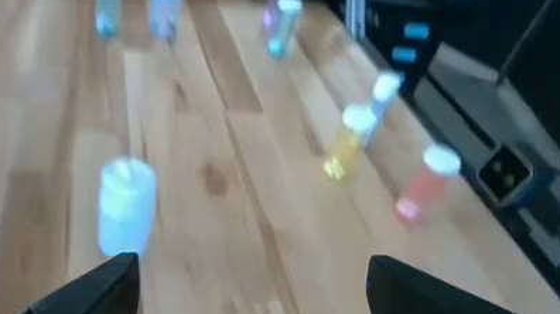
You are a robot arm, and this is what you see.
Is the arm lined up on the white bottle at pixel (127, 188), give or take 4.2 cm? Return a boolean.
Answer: false
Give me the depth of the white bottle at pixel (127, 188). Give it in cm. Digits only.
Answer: 25.9
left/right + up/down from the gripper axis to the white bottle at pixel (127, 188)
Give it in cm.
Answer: left by 6.3, down by 2.8
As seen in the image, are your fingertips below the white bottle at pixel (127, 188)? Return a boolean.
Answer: true
